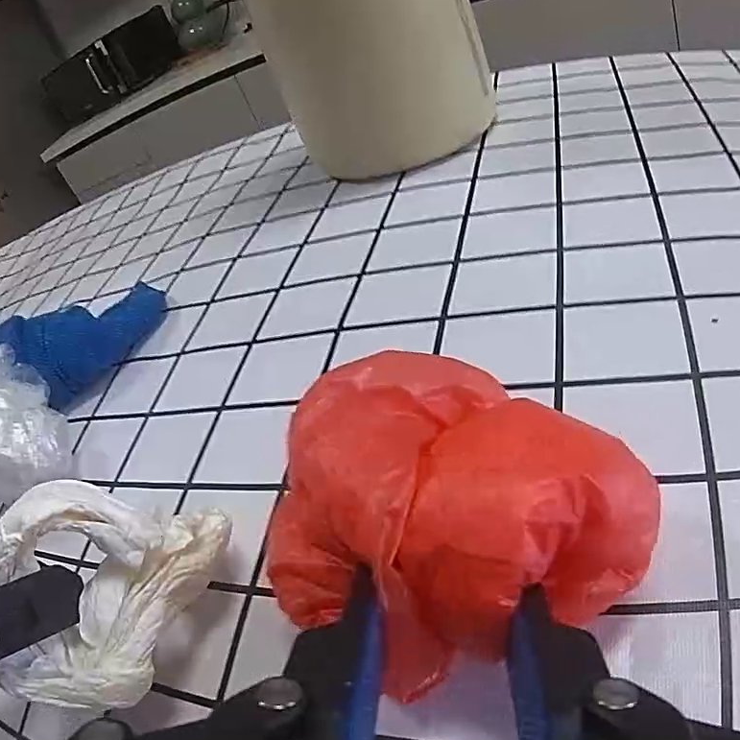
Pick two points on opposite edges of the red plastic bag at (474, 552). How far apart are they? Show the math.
Real size ~ 7.6 cm
Edge pixels: (286, 459), (598, 614)
Size in pixels = sqrt((598 - 286)**2 + (614 - 459)**2) = 348 px
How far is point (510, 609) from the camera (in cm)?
10.6
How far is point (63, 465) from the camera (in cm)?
22.3
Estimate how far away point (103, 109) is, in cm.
160.7
